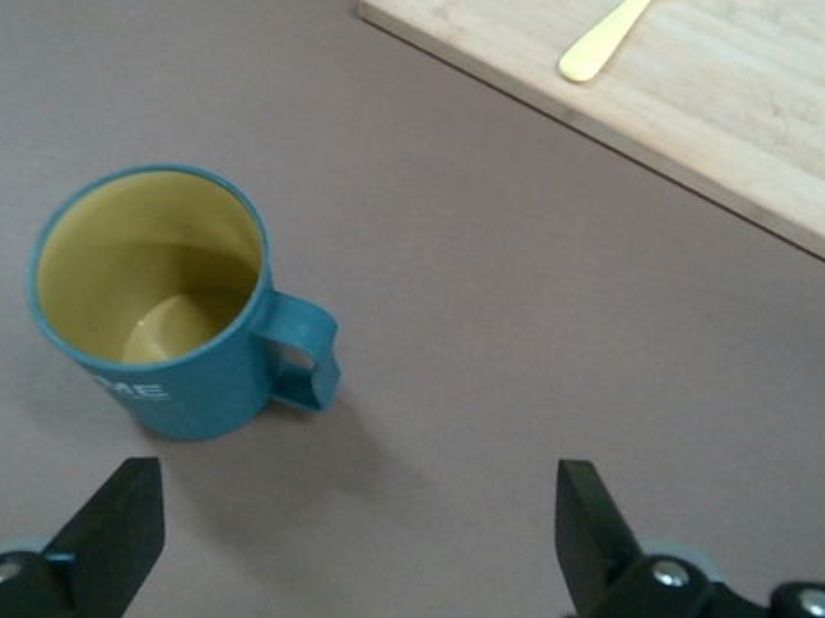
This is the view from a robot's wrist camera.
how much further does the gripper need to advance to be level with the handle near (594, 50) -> 10.2 inches in the pointing direction.
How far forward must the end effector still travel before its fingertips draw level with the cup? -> 5.7 inches more.
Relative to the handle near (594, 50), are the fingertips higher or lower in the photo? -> In the photo, the fingertips appear lower than the handle near (594, 50).
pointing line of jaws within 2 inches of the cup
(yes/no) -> No
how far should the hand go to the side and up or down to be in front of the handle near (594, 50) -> Move 4.9 inches to the right and 6.2 inches up.
